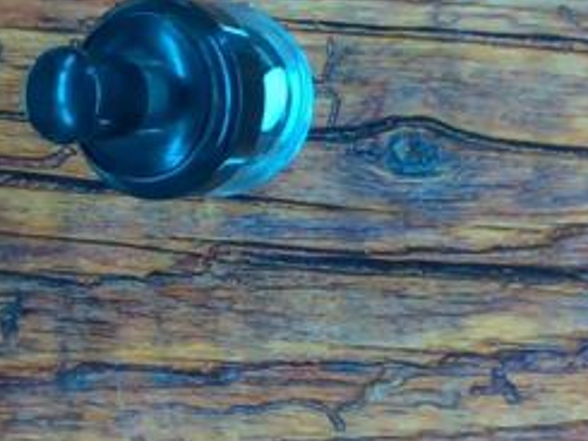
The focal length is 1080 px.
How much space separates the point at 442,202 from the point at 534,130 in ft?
0.16

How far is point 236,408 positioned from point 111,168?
0.15 m

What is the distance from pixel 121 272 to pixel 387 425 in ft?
0.42

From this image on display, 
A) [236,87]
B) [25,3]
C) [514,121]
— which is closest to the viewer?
[236,87]

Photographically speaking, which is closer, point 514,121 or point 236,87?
point 236,87

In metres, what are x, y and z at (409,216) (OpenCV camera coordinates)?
(0.047, -0.002, 0.460)

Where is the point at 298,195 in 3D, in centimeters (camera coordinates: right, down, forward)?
(0.2, -1.0, 45.4)

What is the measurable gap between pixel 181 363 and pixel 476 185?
0.470 ft

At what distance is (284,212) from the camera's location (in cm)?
45.3

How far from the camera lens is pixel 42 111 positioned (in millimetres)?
301

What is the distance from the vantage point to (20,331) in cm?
43.9

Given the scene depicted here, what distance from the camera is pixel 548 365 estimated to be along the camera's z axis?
0.47m

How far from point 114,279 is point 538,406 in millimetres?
185

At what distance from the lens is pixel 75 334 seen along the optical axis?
0.44m

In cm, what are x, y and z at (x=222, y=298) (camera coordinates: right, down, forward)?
(-3.0, 3.2, 45.0)

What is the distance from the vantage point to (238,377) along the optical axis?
45.2 centimetres

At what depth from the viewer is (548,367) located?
1.541 ft

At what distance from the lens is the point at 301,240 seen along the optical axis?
1.490ft

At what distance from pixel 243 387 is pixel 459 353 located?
0.09 m

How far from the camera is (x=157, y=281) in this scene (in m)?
0.45

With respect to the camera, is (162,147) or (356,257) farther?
(356,257)

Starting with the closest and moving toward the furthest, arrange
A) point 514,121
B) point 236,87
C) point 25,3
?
point 236,87, point 25,3, point 514,121
